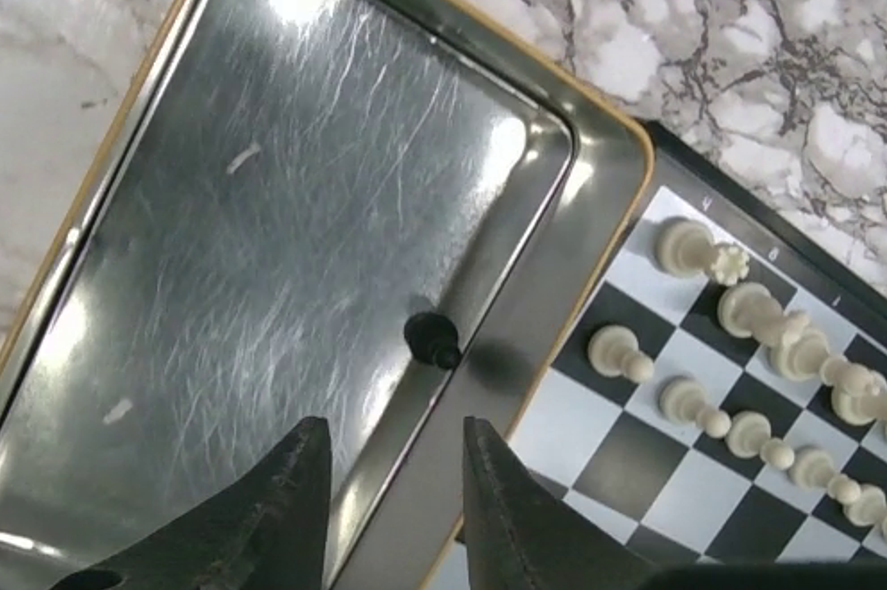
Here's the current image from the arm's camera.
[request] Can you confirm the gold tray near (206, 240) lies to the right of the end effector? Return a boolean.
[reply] false
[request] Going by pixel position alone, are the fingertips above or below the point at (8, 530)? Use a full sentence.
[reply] In the camera image, the fingertips are above the point at (8, 530).
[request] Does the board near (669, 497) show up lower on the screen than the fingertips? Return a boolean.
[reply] True.
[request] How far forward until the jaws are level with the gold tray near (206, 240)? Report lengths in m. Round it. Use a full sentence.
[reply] The fingertips would come level with the gold tray near (206, 240) after a forward move of 0.08 metres.
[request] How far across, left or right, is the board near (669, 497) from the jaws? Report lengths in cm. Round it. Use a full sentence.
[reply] The left/right gap between the gripper fingers and the board near (669, 497) measures 9 centimetres to the right.
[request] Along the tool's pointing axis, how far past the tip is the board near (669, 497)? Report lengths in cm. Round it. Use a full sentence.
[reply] The along-axis distance from the fingertips to the board near (669, 497) works out to 5 centimetres.
